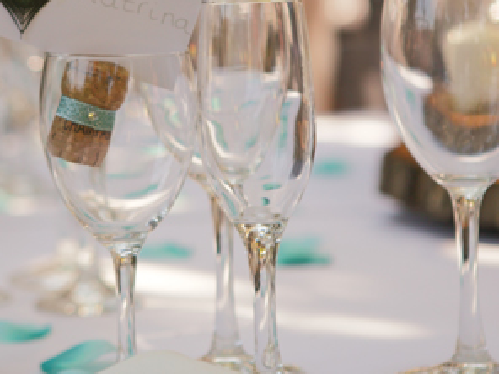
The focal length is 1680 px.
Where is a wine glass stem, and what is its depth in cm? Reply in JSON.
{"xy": [469, 278], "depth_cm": 83.4}
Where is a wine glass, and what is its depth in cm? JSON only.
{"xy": [456, 149], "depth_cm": 82.2}
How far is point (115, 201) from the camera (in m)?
0.764
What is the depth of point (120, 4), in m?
0.785
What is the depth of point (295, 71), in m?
0.772
